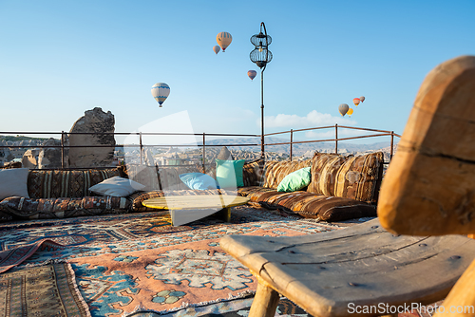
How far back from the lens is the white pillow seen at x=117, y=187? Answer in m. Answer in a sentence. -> The z-distance from the camera to the white pillow seen at x=117, y=187 is 4.355 m.
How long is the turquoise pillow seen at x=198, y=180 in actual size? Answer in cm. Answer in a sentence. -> In the real world, the longest dimension of the turquoise pillow seen at x=198, y=180 is about 48.0 cm.
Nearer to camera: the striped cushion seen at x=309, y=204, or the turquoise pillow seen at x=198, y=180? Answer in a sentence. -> Of the turquoise pillow seen at x=198, y=180 and the striped cushion seen at x=309, y=204, the one nearer the lens is the striped cushion.
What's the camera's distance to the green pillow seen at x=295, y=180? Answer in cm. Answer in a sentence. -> The green pillow seen at x=295, y=180 appears at a camera distance of 444.9 cm.
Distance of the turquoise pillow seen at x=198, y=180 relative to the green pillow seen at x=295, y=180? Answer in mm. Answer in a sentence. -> Measured point to point, the green pillow seen at x=295, y=180 and the turquoise pillow seen at x=198, y=180 are 1250 mm apart.
